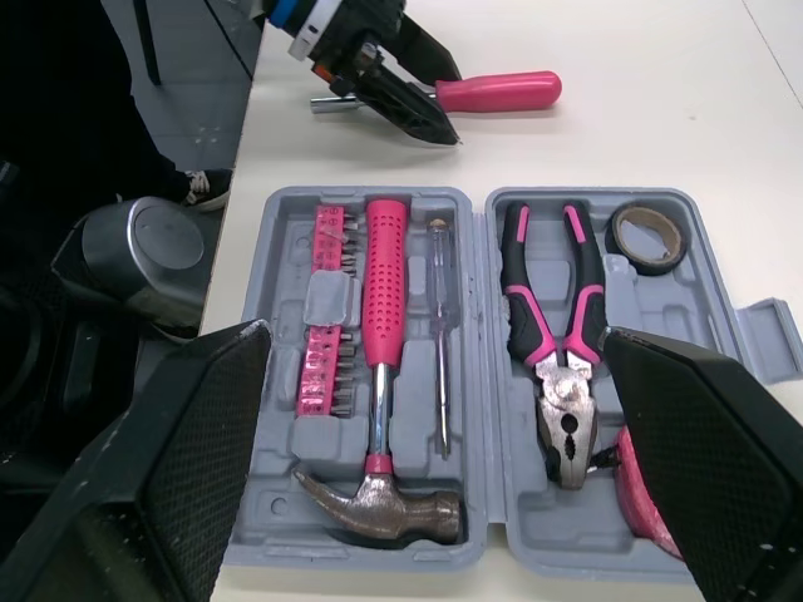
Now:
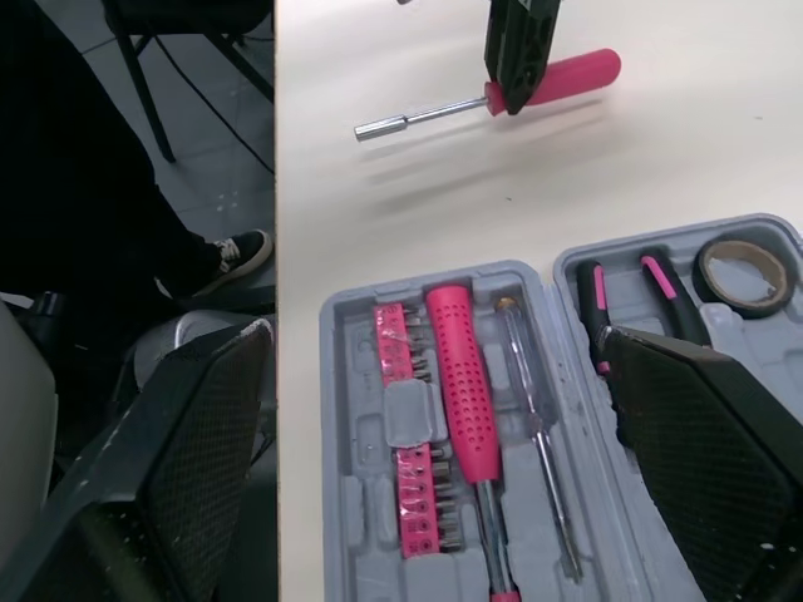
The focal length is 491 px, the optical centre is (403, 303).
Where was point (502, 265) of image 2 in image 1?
[441, 189]
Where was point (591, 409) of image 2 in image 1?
[490, 320]
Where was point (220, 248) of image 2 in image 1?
[190, 179]
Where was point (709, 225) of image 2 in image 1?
[627, 190]
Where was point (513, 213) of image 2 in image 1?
[464, 155]
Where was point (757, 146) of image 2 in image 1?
[688, 140]
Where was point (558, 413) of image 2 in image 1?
[461, 318]
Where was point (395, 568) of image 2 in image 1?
[287, 425]
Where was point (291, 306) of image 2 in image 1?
[242, 198]
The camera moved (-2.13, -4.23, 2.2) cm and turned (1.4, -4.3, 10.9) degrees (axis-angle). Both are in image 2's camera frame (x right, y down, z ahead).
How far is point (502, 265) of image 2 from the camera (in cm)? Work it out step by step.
Same point in image 1: (441, 189)
Lens distortion: small
Corrected for the turn = (441, 189) rotated by (-1.4, 4.3, -10.9) degrees = (457, 192)
Shift in y = 192 − 265 = -73 px
Pixels from centre = 192 − 303 = -111 px
Depth = (focal length × move down − pixels from centre × move ahead) ÷ shift = (491 × (-4.23) − (-111) × 2.2) ÷ (-73) = (-2076.93 − (-244.2)) ÷ (-73) = -1832.73 ÷ (-73) = 25.1 cm
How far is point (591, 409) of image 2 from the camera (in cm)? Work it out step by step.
Same point in image 1: (490, 320)
Lens distortion: small
Corrected for the turn = (490, 320) rotated by (-1.4, 4.3, -10.9) degrees = (531, 312)
Shift in y = 312 − 409 = -97 px
Pixels from centre = 312 − 303 = 9 px
Depth = (focal length × move down − pixels from centre × move ahead) ÷ shift = (491 × (-4.23) − 9 × 2.2) ÷ (-97) = (-2076.93 − 19.8) ÷ (-97) = -2096.73 ÷ (-97) = 21.6 cm
